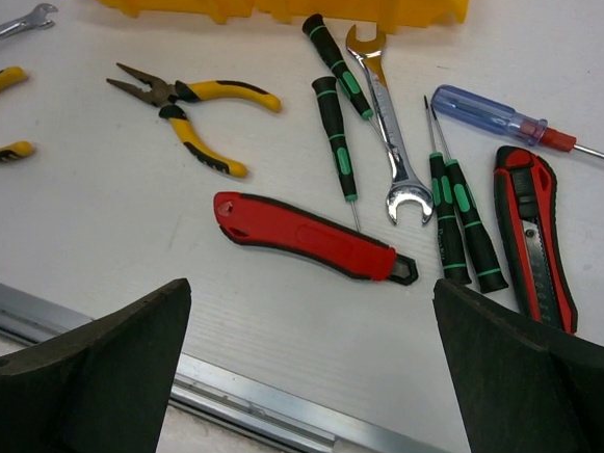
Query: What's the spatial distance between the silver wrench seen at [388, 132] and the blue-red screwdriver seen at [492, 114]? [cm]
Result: About 7.5 cm
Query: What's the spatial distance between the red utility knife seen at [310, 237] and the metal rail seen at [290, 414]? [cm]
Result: About 12.9 cm
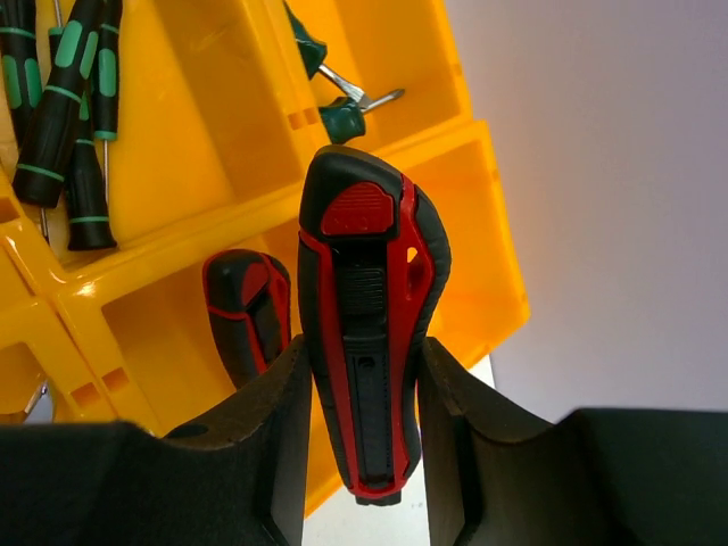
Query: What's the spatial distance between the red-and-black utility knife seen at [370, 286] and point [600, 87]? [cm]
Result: About 25.2 cm
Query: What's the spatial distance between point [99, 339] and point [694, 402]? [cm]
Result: About 34.4 cm
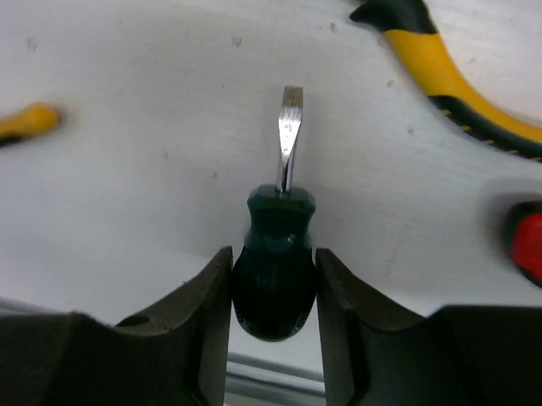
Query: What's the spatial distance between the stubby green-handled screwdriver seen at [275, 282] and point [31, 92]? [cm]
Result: About 13.2 cm
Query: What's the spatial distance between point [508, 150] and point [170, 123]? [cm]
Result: About 13.2 cm
